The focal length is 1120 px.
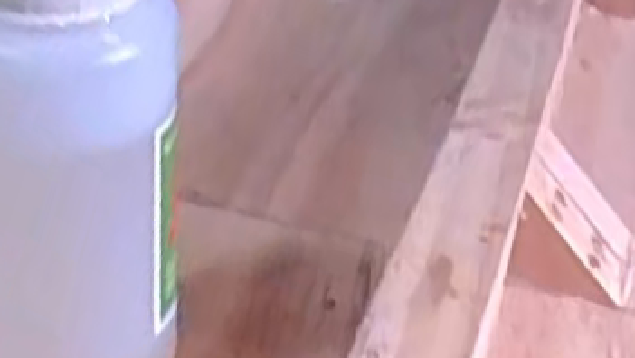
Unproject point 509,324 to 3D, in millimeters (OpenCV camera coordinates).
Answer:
(93, 71, 545)

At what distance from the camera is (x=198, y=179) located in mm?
632

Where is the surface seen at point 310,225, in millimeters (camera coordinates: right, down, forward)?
(-4, 24, 600)

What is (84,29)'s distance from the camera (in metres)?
0.378

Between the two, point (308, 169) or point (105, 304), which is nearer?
point (105, 304)

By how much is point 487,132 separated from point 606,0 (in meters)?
0.289

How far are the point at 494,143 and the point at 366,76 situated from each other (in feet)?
0.629

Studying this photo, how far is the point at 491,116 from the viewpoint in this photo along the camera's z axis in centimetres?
56.7

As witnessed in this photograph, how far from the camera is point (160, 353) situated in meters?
0.470

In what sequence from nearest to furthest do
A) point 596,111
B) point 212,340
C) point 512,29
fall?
point 212,340 < point 512,29 < point 596,111

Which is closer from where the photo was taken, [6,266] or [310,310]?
[6,266]

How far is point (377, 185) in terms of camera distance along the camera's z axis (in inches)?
25.22

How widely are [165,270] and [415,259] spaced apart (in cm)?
10.5

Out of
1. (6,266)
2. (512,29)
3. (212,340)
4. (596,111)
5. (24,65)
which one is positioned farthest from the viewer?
(596,111)

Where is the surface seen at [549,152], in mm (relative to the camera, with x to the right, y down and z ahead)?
(121, -14, 579)

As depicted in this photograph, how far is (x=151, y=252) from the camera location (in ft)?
1.441

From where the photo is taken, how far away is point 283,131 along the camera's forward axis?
672 millimetres

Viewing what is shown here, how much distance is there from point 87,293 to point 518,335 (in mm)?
212

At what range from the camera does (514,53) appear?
0.626 m

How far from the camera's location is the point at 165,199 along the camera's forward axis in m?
0.435

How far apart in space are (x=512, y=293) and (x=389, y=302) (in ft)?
0.394

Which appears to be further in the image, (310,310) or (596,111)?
(596,111)

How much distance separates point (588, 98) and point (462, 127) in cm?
20.1
